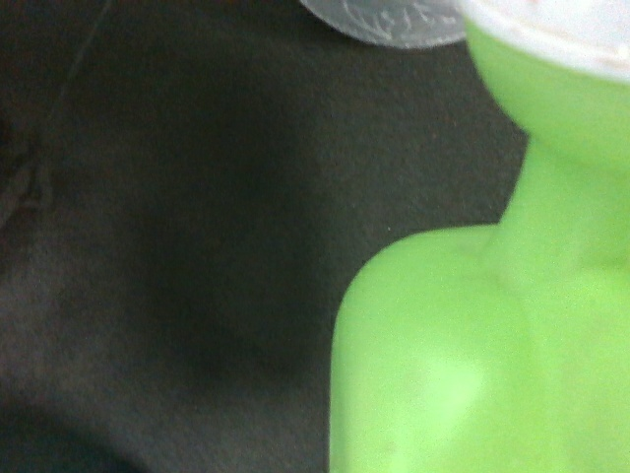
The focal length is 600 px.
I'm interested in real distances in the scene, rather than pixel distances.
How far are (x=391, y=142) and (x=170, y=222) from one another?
0.320ft

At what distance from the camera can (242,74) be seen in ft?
0.82

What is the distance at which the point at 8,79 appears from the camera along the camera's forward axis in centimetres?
25.3

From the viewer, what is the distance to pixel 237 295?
25.0 centimetres

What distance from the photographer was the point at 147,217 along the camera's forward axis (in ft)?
0.82

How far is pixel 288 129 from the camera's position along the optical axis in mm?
249

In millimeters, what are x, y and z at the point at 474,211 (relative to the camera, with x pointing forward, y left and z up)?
(247, -65, 11)

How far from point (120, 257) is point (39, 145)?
5.8cm

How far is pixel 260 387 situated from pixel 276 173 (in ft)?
0.29

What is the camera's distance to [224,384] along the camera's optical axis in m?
0.25

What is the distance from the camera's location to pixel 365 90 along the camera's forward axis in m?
0.25

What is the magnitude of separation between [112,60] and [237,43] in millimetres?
53

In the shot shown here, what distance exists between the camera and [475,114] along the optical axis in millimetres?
246

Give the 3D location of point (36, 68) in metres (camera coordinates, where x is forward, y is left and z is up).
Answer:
(0.252, 0.117, 0.071)

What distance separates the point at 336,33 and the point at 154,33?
0.08 meters

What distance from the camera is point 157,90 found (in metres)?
0.25

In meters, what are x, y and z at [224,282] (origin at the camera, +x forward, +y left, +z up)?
(0.250, 0.038, -0.019)

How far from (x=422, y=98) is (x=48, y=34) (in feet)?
0.52
